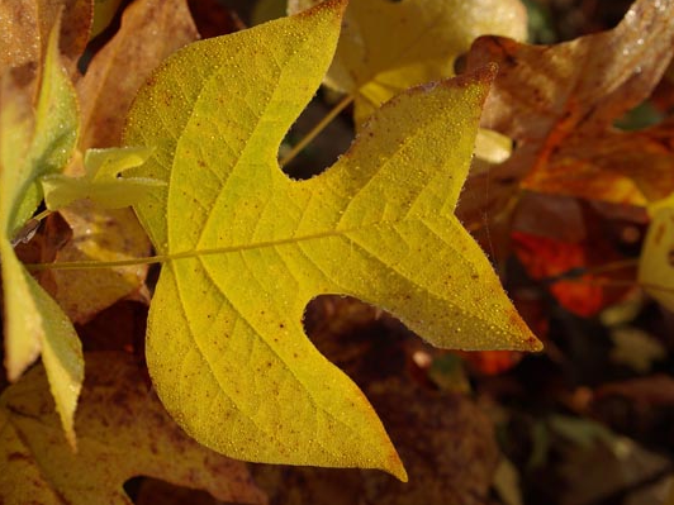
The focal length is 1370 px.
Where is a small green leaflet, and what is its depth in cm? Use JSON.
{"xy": [13, 209], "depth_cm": 32.4}
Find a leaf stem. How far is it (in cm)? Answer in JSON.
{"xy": [95, 263], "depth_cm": 37.0}
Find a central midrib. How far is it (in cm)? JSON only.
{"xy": [284, 241], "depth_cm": 37.7}
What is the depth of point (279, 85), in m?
0.366
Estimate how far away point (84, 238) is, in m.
0.402
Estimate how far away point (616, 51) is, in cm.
47.7
